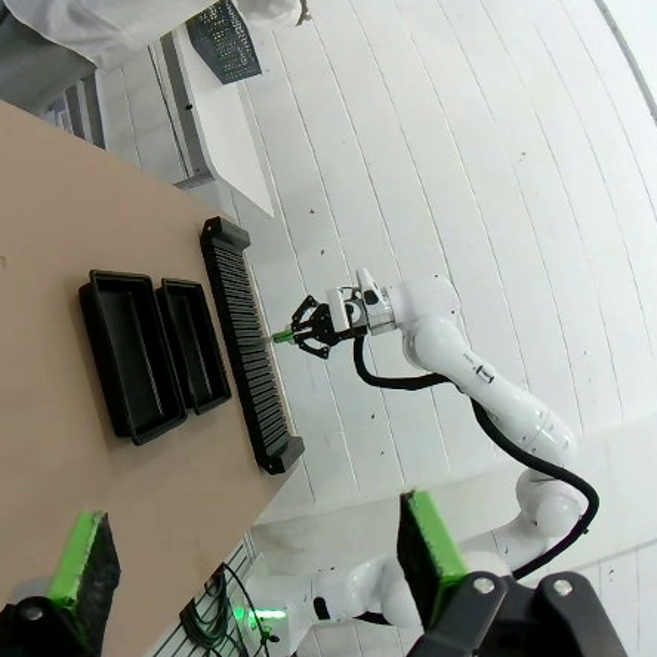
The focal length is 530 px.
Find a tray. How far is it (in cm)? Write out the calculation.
Position in the image: (150, 401)
Edge pixels: (110, 272), (153, 437)
Apparent size = √((153 - 110)² + (437 - 272)²) = 171 px
Real size ≈ 19.0 cm
Distance from the camera = focal length · real size / apparent size = 530 · 19.0 / 171 = 58.9 cm
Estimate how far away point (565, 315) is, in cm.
188.3
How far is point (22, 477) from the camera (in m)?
0.400
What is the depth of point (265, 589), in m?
1.027
